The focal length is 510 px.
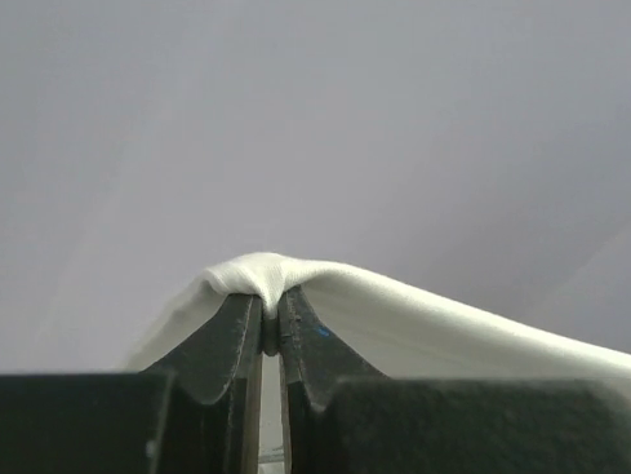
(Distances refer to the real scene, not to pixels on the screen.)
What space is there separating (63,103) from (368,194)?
1.076 feet

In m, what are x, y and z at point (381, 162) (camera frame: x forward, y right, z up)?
(0.543, 0.069, 0.079)

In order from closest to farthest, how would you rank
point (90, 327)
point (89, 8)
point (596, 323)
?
point (89, 8)
point (90, 327)
point (596, 323)

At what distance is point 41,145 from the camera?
1.186 ft

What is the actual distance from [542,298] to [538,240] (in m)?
0.200

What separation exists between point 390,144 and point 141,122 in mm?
258

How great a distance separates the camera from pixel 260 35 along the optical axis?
15.18 inches

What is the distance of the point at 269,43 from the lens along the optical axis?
393 mm

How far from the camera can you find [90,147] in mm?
382

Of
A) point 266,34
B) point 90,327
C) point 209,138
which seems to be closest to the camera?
point 266,34

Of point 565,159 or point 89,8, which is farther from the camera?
point 565,159

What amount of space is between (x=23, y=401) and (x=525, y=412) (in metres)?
0.033

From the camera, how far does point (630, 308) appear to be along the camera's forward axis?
0.871 metres

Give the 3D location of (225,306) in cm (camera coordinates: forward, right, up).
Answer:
(11.4, -2.1, -1.6)

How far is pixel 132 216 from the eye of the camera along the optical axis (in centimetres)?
44.4

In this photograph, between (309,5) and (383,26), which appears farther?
(383,26)

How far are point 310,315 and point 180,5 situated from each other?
0.308 metres

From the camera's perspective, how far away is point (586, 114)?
25.43 inches

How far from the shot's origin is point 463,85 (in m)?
0.521

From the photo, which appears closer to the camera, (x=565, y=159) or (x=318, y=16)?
(x=318, y=16)

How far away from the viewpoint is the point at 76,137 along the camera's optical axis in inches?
14.59

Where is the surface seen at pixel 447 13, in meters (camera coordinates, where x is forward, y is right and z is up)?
(0.452, 0.116, 0.198)

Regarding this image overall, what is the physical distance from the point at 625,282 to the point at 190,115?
0.800 meters
